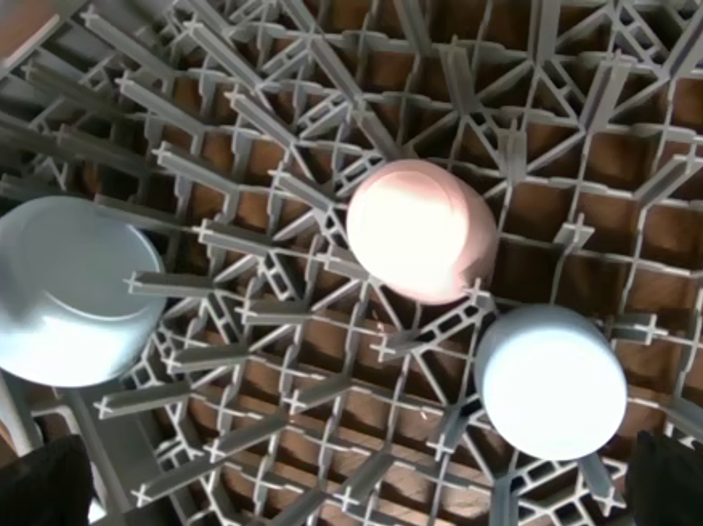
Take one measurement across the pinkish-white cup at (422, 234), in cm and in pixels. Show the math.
Real size ≈ 5.7 cm
Edge pixels: (386, 285), (460, 182)
Size in the image = √((460 − 386)² + (285 − 182)²) = 127 px
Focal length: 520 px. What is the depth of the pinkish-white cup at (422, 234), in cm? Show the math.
Distance = focal length × real size ÷ size in the image = 520 × 5.7 ÷ 127 = 23.3 cm
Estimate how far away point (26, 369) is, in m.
0.277
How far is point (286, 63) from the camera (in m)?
0.357
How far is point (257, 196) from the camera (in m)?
0.370
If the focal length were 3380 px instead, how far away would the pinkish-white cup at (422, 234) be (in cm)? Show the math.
Distance = focal length × real size ÷ size in the image = 3380 × 5.7 ÷ 127 = 151.7 cm
